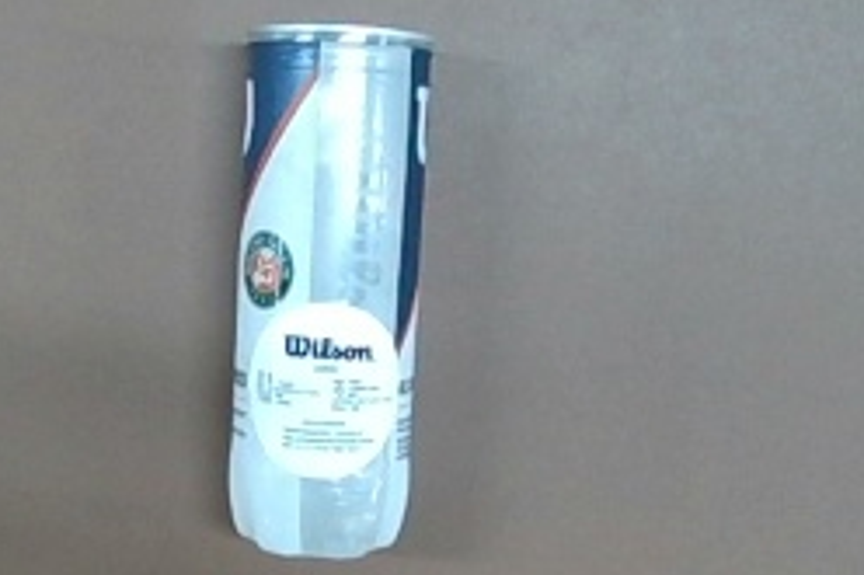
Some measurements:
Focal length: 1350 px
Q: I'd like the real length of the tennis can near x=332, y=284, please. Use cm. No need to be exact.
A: Roughly 21 centimeters.
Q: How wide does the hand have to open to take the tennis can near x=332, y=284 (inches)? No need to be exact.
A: Roughly 3 inches.
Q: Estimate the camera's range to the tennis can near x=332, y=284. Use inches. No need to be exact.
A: Roughly 21 inches.
